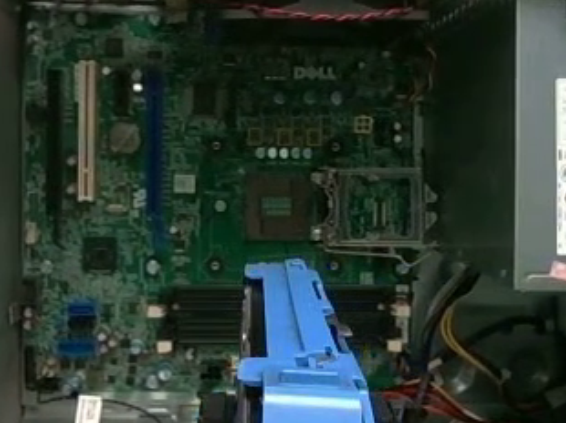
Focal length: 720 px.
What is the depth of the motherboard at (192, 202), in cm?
44.1
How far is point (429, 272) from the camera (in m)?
0.470
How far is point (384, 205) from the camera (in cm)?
45.5
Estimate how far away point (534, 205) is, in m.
0.316
